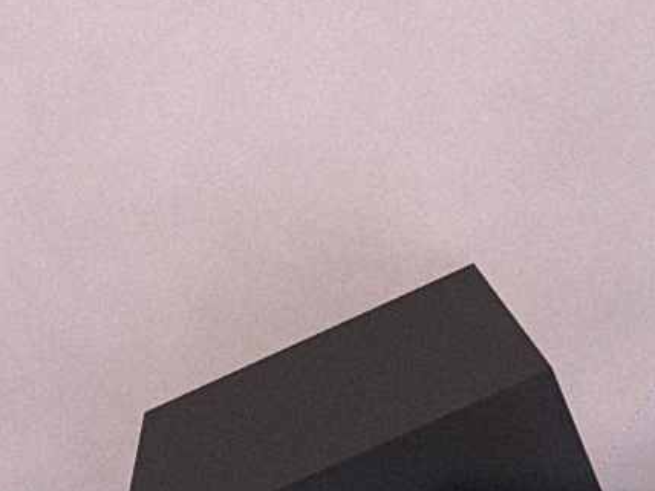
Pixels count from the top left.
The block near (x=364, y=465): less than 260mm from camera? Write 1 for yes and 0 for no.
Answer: 1
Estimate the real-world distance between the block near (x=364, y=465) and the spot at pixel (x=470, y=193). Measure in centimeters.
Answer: approx. 5.2cm
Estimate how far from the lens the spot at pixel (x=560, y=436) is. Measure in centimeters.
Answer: approx. 11.7cm
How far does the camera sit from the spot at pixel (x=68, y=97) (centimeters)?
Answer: approx. 13.5cm
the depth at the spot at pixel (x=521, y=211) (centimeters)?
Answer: approx. 14.9cm
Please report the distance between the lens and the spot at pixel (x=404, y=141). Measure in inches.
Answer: approx. 5.6in
